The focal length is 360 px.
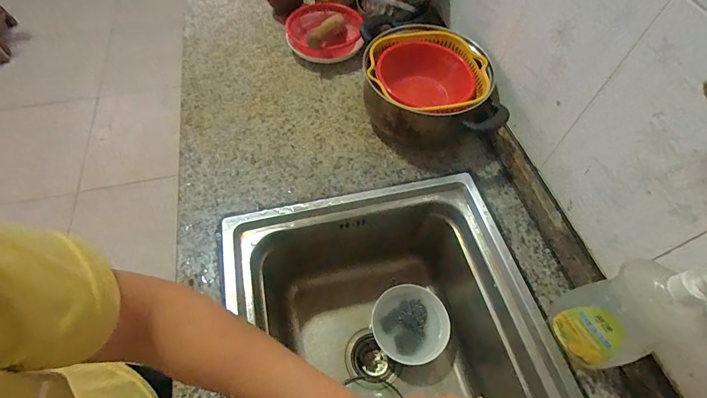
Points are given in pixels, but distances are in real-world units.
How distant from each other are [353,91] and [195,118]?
337mm

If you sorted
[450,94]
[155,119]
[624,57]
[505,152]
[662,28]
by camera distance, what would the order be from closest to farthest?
[662,28]
[624,57]
[505,152]
[450,94]
[155,119]

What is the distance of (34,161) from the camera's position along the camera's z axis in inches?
74.67

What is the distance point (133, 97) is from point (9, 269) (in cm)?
203.7

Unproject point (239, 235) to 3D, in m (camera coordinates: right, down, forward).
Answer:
(-0.187, 0.060, 0.591)

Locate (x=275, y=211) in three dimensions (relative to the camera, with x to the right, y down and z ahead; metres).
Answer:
(-0.133, 0.021, 0.616)

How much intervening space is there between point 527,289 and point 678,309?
216 mm

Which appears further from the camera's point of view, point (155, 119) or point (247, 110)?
point (155, 119)

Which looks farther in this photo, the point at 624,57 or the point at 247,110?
the point at 247,110

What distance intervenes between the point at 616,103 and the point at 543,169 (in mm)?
167

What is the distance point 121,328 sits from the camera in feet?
0.94

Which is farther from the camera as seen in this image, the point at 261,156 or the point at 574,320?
the point at 261,156

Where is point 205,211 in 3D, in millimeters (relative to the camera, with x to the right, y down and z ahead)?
(-256, 22, 621)

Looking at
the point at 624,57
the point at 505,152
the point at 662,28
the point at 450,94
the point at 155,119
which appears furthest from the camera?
the point at 155,119

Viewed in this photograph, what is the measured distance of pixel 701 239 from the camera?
0.38 m

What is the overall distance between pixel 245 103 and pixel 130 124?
4.959ft

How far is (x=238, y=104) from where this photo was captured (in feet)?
2.54

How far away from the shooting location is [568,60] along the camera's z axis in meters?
0.52

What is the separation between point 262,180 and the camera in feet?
2.17

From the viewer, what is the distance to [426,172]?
2.197 feet

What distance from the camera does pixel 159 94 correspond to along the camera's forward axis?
1868 mm

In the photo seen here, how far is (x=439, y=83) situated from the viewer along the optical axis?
73.2 cm

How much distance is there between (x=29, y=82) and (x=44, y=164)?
0.42m
